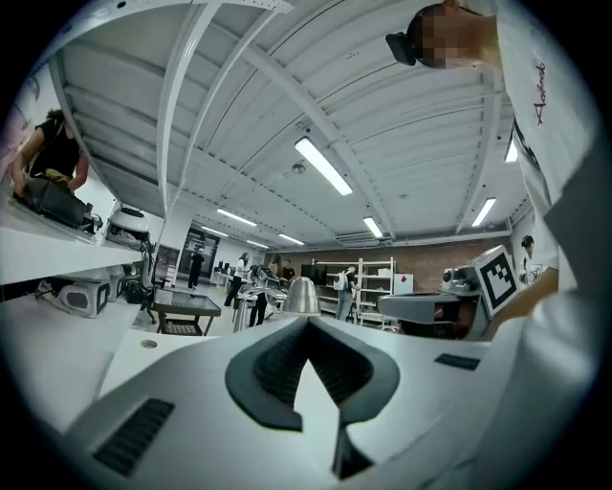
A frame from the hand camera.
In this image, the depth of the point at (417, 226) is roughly 351.6 cm.
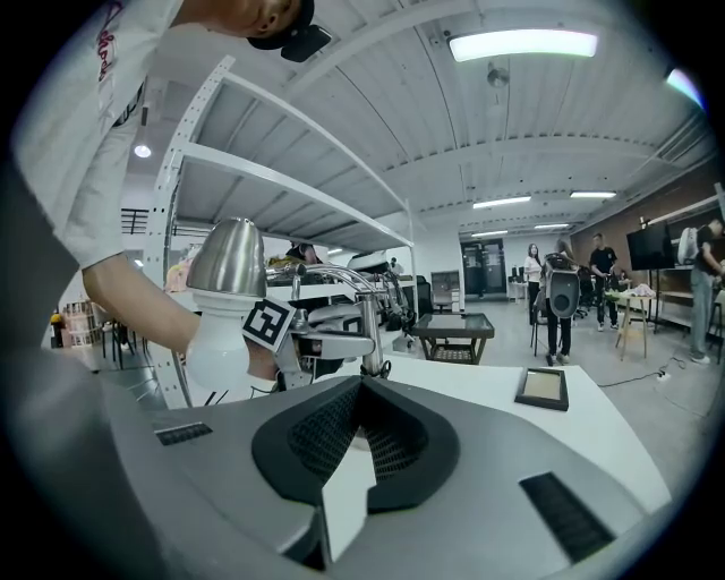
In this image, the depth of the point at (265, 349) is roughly 20.7 cm.
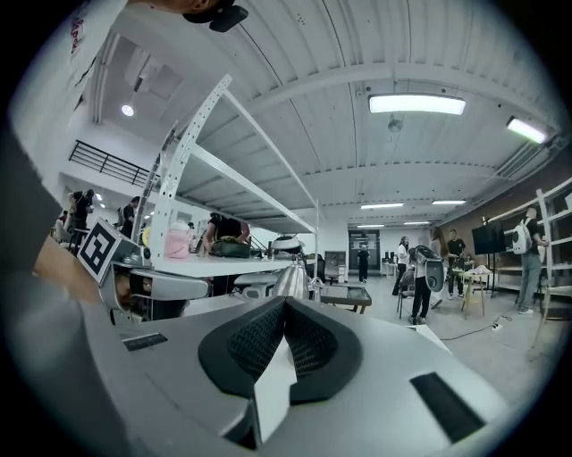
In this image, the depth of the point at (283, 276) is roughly 19.9 cm.
